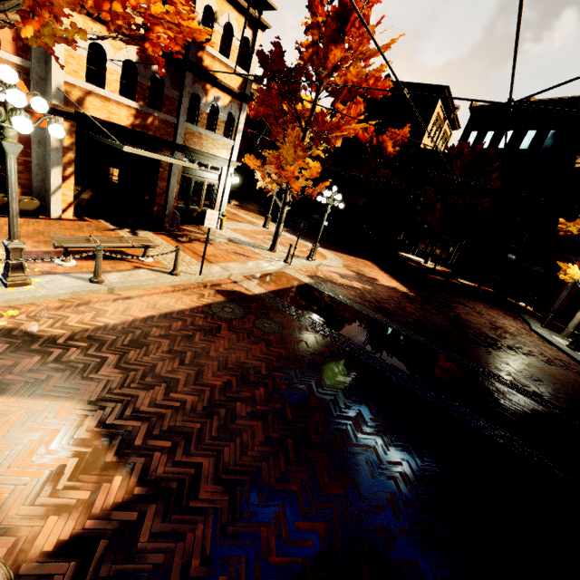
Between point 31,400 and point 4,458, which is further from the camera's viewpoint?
point 31,400

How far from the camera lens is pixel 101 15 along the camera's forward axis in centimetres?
391

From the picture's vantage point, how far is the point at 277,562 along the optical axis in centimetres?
297

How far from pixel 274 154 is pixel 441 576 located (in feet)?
38.4

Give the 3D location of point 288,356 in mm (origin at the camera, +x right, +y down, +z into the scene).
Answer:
(-30, 1482, 6453)

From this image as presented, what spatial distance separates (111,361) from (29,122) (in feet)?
12.7

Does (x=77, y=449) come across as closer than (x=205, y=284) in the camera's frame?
Yes

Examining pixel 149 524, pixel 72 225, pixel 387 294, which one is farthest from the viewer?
pixel 387 294

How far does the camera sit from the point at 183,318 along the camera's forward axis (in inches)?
260

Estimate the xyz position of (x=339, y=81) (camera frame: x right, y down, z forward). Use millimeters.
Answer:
(1783, -7541, 10469)

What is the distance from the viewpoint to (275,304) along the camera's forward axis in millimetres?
8781

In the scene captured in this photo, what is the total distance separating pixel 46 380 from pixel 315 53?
1222 centimetres

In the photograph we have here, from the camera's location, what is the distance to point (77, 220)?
1009 cm

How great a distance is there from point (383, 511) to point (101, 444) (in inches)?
145

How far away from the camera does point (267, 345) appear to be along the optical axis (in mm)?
6609

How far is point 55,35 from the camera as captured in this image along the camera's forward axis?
15.6 feet

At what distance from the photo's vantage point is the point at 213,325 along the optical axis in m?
6.70

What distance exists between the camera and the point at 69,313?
5602 millimetres

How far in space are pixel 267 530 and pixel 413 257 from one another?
1121 inches

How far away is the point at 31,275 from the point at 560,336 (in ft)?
73.4

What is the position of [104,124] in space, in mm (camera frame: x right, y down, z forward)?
(-6191, -5525, 9688)

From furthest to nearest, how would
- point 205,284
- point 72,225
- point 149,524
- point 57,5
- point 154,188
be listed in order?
point 154,188 → point 72,225 → point 205,284 → point 57,5 → point 149,524
